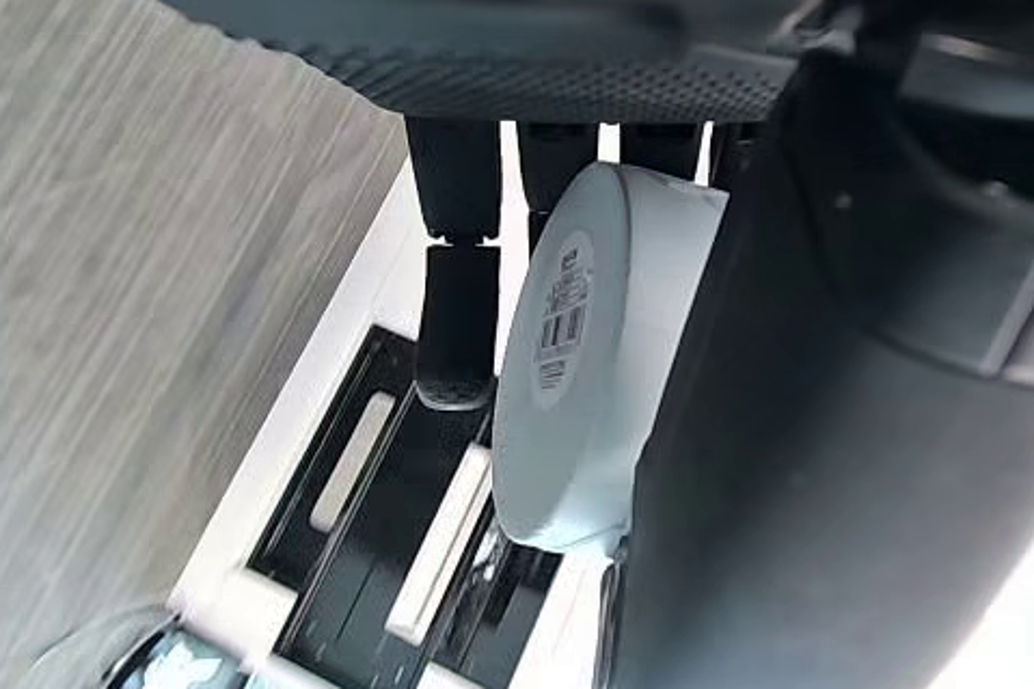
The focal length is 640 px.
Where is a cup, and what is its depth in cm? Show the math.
Pixel: (588, 363)
Endpoints: (533, 546), (646, 169)
Span in pixels = sqrt((646 - 533)**2 + (546 - 169)**2) = 394 px
Real span ~ 6.4 cm
Depth = focal length * real span / span in pixels = 640 * 6.4 / 394 = 10.4 cm
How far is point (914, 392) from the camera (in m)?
0.05
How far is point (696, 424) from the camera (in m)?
0.06
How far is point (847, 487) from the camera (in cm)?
5.3
